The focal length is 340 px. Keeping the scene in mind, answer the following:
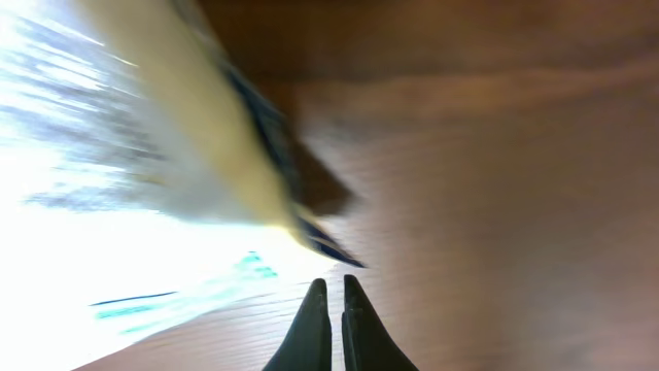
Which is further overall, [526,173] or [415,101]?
[526,173]

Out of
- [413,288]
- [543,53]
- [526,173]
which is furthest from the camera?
[413,288]

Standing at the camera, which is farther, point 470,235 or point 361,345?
point 470,235

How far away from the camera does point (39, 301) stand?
14.1cm

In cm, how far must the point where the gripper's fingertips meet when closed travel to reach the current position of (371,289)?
8.3

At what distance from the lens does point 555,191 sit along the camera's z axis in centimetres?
16.1

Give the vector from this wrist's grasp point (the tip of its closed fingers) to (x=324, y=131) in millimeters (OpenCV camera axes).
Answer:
(0, -55, 32)

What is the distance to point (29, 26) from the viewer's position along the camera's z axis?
95 millimetres

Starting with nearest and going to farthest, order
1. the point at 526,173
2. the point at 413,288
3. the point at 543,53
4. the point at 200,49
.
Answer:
the point at 200,49 → the point at 543,53 → the point at 526,173 → the point at 413,288

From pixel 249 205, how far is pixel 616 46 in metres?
0.158

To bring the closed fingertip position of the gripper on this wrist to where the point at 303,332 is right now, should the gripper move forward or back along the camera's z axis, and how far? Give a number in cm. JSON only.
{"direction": "back", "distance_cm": 2.7}

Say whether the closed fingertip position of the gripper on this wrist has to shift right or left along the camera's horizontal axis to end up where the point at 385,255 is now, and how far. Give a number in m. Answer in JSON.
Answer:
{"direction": "right", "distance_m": 0.029}

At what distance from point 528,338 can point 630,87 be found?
16.5cm

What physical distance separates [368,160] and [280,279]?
0.233ft

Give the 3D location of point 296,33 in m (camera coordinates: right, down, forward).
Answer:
(-0.010, -0.049, 0.108)

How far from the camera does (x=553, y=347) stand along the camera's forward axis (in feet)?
0.761

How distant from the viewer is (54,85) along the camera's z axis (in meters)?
0.103

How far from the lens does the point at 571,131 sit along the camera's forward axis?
146 mm

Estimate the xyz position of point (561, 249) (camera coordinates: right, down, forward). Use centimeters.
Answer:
(13.0, 3.6, 18.3)

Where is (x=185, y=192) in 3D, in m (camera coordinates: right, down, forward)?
(-0.054, 0.003, 0.128)

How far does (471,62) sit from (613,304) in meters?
0.207

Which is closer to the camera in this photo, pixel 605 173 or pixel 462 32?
pixel 462 32

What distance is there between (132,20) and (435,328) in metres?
0.207

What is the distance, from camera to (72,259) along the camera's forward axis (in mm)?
134

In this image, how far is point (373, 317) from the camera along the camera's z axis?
0.073 metres

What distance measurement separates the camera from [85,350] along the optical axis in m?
0.159

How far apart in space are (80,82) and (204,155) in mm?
43
